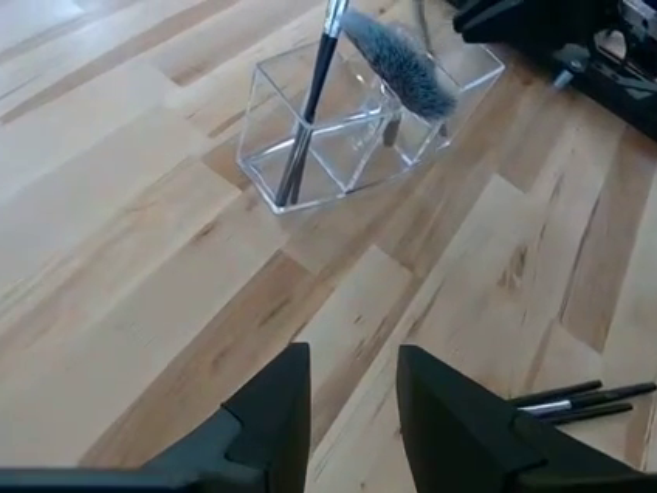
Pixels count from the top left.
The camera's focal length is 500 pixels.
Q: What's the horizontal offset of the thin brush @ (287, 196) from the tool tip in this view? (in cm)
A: Probably 3.0 cm to the left.
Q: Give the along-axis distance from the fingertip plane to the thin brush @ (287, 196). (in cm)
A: 23.1 cm from the fingertips.
